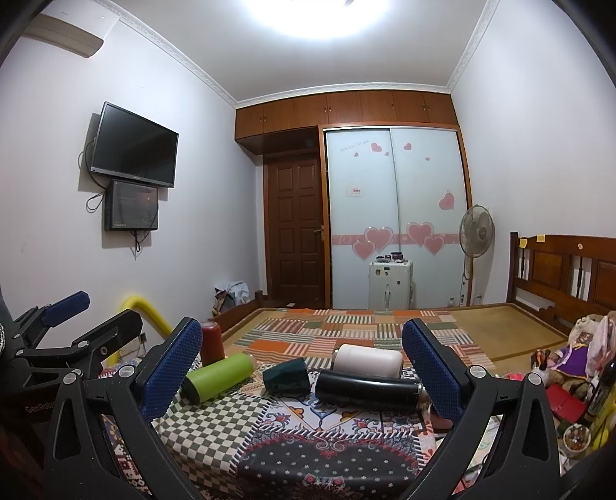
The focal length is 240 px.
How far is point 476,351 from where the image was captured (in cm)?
74.3

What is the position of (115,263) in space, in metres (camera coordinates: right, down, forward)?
(-1.080, 0.050, 1.072)

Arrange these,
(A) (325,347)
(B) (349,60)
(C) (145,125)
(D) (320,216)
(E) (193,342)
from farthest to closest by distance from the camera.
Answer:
1. (D) (320,216)
2. (B) (349,60)
3. (C) (145,125)
4. (A) (325,347)
5. (E) (193,342)

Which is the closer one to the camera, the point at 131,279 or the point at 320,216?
the point at 131,279

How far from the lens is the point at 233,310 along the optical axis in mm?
1311

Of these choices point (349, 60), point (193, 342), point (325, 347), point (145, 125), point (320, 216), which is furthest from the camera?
point (320, 216)

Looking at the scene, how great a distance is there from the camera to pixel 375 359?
404mm

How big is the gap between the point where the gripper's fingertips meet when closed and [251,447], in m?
0.291

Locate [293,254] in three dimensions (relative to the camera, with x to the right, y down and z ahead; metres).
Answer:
(-0.101, -0.003, 3.055)

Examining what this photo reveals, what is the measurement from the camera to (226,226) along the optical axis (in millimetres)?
2381

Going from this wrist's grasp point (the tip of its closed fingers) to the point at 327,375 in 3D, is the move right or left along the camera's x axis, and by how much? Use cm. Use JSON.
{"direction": "right", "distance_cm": 4.5}

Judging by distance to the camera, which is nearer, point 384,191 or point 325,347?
point 325,347

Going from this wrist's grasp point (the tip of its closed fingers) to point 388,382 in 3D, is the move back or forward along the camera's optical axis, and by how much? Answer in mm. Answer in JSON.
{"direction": "forward", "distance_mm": 209}

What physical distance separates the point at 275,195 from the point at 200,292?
5.560 ft

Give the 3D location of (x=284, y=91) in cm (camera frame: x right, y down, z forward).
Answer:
(-18.9, -185.1, 223.5)

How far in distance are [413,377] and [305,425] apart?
261mm

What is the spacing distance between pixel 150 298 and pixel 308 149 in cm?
253.9

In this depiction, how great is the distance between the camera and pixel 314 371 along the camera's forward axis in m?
0.510

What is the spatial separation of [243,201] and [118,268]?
73.39 inches

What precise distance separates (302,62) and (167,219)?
1.834 m

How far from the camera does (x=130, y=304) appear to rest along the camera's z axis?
3.713 ft

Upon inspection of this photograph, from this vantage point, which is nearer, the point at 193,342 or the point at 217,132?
the point at 193,342

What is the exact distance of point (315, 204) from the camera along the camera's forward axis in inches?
115.69

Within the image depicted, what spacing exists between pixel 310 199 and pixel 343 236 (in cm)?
87.2

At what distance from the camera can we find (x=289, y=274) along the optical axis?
3086 mm

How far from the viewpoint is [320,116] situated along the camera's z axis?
2221 millimetres

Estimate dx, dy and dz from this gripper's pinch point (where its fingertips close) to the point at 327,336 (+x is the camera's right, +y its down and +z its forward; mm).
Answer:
(127, 368, 997)
